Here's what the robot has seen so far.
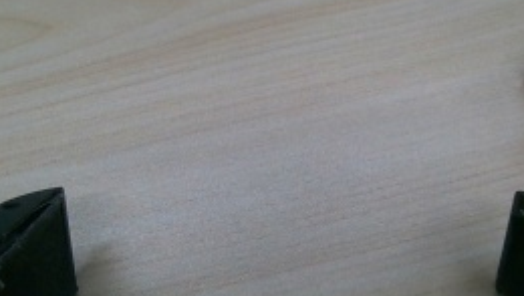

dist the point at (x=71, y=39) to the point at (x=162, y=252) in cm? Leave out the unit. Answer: 7.1
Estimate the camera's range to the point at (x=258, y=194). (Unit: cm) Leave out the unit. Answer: 10.5
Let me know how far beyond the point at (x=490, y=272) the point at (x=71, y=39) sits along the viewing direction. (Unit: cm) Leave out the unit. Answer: 3.1
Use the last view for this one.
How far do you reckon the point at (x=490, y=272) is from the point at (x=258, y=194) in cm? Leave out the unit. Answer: 5.5
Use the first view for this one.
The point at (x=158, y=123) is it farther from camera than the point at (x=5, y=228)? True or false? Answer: True
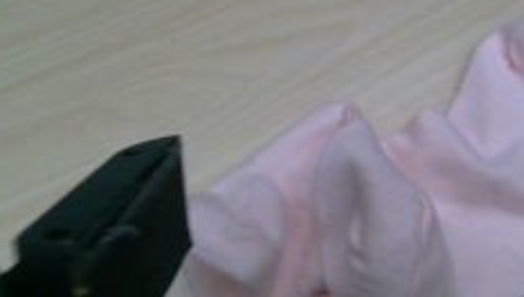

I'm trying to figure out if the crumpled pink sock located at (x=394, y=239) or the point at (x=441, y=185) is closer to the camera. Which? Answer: crumpled pink sock located at (x=394, y=239)
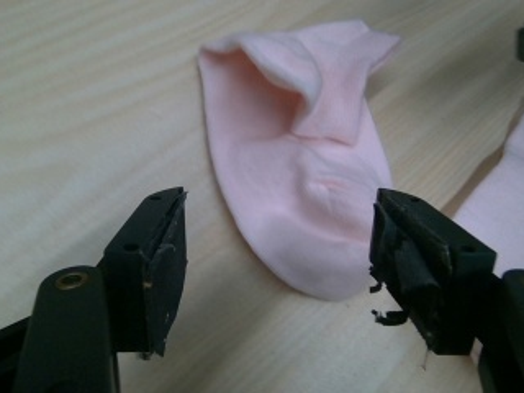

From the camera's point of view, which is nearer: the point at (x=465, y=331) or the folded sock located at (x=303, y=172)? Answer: point at (x=465, y=331)
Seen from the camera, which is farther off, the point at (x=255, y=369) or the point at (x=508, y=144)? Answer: point at (x=508, y=144)
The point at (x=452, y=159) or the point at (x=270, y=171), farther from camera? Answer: point at (x=452, y=159)
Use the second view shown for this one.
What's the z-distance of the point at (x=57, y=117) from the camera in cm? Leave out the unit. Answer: 22.6
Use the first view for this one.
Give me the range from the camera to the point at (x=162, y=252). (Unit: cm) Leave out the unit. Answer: 9.7
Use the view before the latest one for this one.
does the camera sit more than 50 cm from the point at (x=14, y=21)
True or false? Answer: False
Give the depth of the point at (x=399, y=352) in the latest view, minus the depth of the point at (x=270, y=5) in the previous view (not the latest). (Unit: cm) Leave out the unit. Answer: -11.0
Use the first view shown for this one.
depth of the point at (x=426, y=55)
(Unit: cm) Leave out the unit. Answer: 12.8
